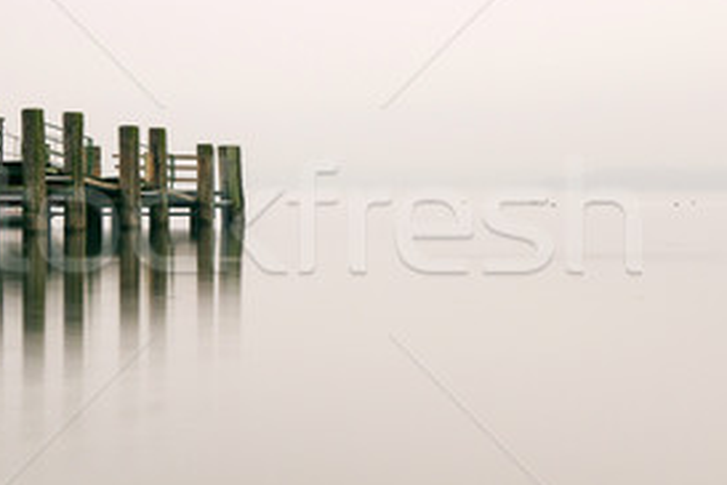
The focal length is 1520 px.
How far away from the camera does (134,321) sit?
740 inches

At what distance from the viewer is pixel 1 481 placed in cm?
859

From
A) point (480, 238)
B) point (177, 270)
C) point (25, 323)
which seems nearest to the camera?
point (25, 323)

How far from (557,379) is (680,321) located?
7.00 metres

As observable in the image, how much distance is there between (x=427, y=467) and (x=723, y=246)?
36.3 meters

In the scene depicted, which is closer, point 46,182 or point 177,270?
point 177,270

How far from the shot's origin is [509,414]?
12256 mm

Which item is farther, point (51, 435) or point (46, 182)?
point (46, 182)

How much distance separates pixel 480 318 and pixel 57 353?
775 centimetres

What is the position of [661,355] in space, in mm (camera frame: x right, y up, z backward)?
(3229, -1227, -16779)

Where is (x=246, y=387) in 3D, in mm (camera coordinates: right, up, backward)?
(-1023, -1265, -13250)

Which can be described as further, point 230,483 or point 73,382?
point 73,382

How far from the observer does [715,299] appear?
25.1m

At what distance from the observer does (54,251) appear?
1322 inches

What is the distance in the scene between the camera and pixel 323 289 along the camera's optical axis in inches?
1029

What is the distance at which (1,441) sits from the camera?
994 cm

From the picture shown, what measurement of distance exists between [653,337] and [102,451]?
1053 centimetres

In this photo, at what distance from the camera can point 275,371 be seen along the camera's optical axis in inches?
572

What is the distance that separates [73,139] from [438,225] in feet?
112

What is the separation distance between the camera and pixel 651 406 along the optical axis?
1282 cm

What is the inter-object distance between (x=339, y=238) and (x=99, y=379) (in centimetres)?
3745

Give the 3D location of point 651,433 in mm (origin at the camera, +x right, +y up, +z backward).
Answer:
(2107, -1398, -11359)

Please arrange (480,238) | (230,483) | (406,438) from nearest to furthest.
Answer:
(230,483)
(406,438)
(480,238)
